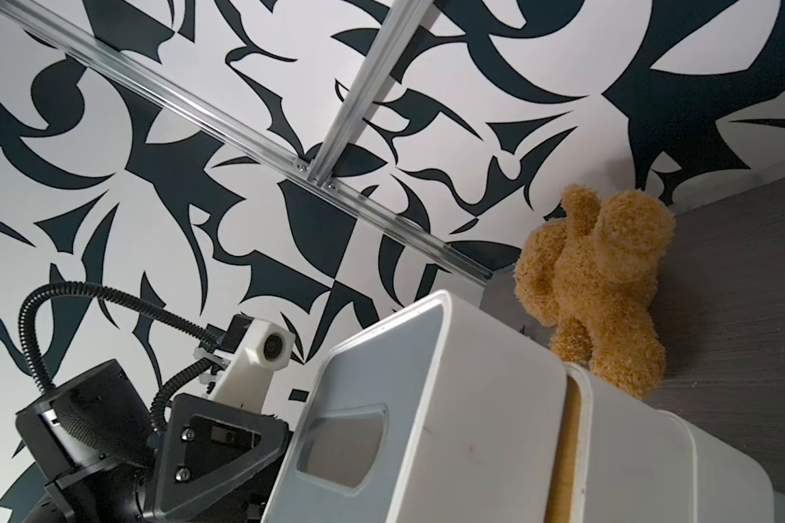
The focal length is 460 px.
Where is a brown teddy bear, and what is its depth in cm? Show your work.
Pixel: (569, 299)
Opposite edges: (516, 285), (654, 294)
Apparent size = √((654 - 516)² + (294 - 285)²) = 138 px
True size ≈ 18.3 cm
Depth = focal length · true size / apparent size = 460 · 18.3 / 138 = 61.0 cm
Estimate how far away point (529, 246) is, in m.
0.665
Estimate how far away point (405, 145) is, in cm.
71.6
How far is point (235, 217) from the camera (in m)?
0.821
